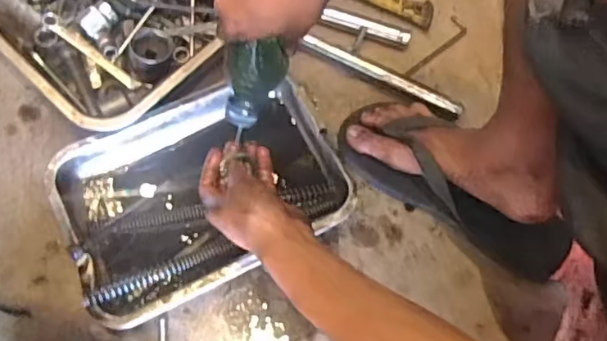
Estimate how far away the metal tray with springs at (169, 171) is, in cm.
64.0
